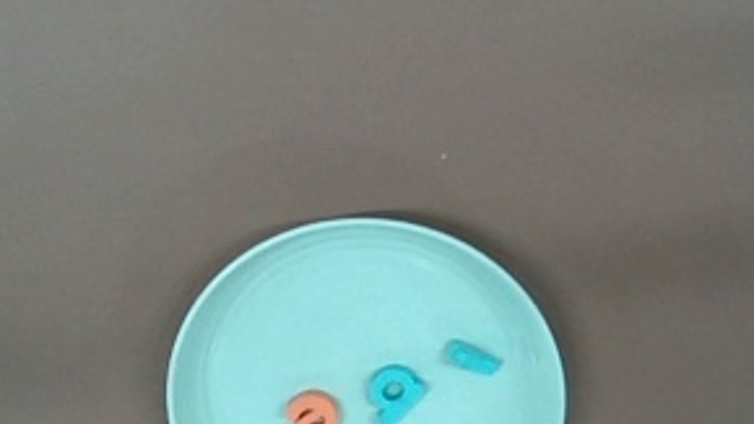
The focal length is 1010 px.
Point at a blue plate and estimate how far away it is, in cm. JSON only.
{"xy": [347, 297], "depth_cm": 50.6}
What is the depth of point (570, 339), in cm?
51.6
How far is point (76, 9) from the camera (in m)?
0.464
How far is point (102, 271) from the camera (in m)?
0.508
